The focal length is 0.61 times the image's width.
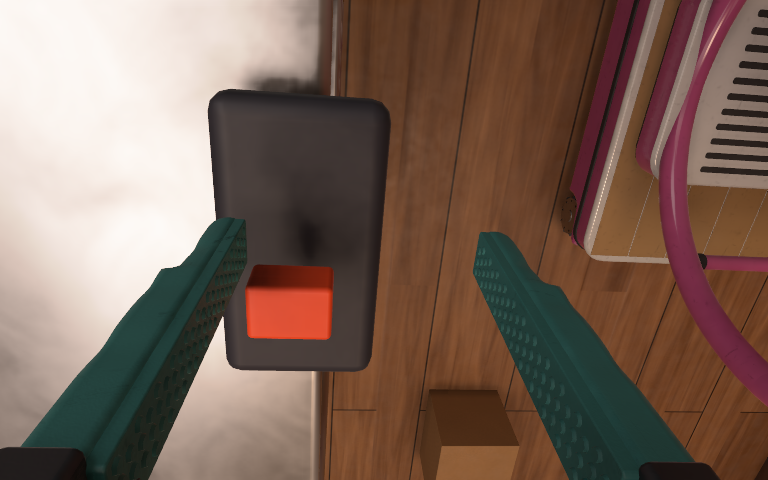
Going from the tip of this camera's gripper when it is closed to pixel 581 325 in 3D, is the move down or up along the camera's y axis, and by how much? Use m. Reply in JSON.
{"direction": "down", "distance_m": 0.019}

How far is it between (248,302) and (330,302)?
28mm

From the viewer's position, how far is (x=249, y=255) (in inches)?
7.75

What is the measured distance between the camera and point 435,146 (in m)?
1.155

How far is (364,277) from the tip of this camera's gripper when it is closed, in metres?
0.040

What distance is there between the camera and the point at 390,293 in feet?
4.345

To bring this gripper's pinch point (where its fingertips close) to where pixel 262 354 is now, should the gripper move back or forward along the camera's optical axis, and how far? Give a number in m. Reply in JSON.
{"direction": "forward", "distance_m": 0.051}

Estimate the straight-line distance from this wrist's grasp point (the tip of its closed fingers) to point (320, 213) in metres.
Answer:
0.032

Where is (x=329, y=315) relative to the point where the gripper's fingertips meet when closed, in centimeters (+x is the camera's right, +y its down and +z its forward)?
(-1.2, 2.4, -0.1)

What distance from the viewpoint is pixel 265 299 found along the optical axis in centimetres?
16.2

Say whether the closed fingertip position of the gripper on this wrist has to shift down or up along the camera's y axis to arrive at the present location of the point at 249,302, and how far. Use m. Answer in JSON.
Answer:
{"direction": "down", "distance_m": 0.019}

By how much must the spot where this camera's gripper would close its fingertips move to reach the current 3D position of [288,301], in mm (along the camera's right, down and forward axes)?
(-26, 19, -5)

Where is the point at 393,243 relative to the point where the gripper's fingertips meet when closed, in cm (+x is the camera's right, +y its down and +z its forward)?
(3.3, 0.7, 109.1)

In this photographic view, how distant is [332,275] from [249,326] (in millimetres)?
34

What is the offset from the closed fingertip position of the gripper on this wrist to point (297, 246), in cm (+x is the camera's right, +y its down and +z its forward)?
(-2.9, 0.0, 2.9)

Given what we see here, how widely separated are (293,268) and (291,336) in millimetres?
25

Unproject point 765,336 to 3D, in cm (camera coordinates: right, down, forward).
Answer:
(120.3, 30.4, 149.0)

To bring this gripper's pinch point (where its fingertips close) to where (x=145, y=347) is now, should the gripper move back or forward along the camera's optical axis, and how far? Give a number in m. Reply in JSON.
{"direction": "back", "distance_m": 0.073}

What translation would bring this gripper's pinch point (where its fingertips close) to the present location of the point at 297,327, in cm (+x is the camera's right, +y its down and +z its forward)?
(-2.4, 2.9, 0.0)

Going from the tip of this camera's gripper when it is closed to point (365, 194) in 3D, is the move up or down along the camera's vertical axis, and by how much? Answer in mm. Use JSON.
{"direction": "up", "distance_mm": 21}
